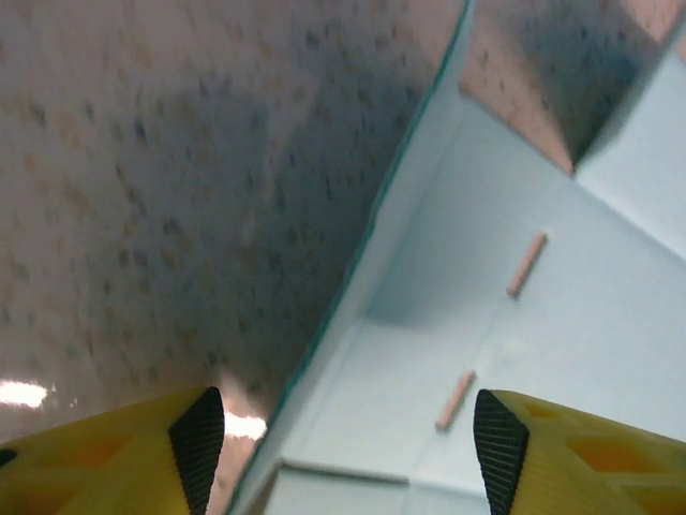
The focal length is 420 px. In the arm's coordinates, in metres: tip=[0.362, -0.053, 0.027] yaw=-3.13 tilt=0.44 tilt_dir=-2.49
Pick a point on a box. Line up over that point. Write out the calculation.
Box: pixel (515, 322)
Where the gripper would land: (326, 375)
Error right in the picture: about 0.059 m
Error up in the picture: about 0.007 m
Picture right, in the arm's axes = (cos(yaw), sin(yaw)) = (cos(-3.13), sin(-3.13)) = (-1.000, -0.012)
Picture up, in the arm's axes = (-sin(yaw), cos(yaw)) = (0.012, -1.000)
Move = error right * picture right + error up * picture up = 0.059 * (-1.000, -0.012) + 0.007 * (0.012, -1.000) = (-0.059, -0.008) m
New position = tip + move = (0.362, -0.053) + (-0.059, -0.008) = (0.303, -0.061) m
Distance to move = sqrt((-0.059)^2 + (-0.008)^2) = 0.060 m
Lined up before moving (within 0.02 m)? 0.060 >= 0.02, so no
